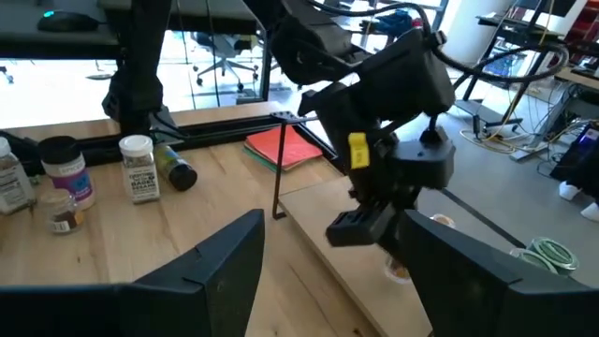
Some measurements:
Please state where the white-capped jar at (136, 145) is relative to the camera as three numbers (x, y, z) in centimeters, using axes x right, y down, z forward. -25.4, -3.6, 45.2
